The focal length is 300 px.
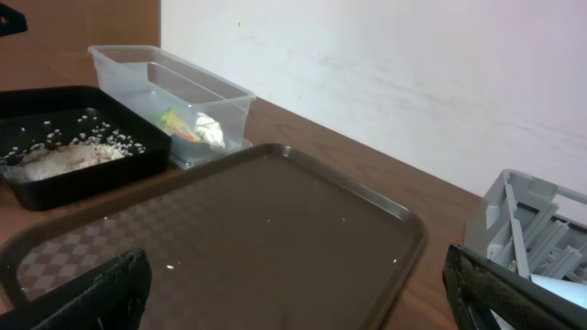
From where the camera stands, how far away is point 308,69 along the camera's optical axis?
0.682m

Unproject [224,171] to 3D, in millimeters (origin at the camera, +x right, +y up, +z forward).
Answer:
(-101, -13, 451)

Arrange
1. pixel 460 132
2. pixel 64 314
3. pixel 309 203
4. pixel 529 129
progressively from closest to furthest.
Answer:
1. pixel 64 314
2. pixel 309 203
3. pixel 529 129
4. pixel 460 132

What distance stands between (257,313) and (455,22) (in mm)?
534

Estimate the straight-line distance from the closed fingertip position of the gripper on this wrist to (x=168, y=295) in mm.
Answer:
214

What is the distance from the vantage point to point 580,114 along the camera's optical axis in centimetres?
43.9

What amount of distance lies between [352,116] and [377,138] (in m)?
0.072

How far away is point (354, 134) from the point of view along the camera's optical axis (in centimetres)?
66.1

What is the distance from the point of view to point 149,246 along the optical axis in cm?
30.2

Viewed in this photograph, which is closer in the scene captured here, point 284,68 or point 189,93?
point 189,93

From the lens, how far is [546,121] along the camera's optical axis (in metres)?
0.463

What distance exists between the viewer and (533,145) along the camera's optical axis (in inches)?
18.89

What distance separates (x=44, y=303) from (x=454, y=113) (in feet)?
1.963

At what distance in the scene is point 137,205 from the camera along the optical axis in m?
0.350

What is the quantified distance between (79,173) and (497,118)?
61.4 cm

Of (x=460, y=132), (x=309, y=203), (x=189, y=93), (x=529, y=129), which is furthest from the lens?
(x=189, y=93)

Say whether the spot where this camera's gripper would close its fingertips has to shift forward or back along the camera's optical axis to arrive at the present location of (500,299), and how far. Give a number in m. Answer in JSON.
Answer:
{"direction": "back", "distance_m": 0.024}

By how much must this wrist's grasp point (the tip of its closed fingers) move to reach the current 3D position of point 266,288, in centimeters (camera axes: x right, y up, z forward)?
(-2.3, -8.6, 19.2)

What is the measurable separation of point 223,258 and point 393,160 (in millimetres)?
426

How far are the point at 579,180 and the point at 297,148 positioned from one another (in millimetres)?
454

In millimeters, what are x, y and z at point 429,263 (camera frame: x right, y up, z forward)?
(172, -124, 366)

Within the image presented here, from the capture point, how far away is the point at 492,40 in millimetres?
474

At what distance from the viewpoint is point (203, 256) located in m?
0.305

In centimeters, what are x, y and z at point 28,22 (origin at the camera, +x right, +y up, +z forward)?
(-65.1, 35.1, 73.4)

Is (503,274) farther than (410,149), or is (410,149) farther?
(410,149)

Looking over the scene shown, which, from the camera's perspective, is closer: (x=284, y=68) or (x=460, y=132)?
(x=460, y=132)

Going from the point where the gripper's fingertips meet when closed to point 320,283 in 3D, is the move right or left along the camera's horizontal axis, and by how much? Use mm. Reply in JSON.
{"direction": "right", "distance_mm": 31}
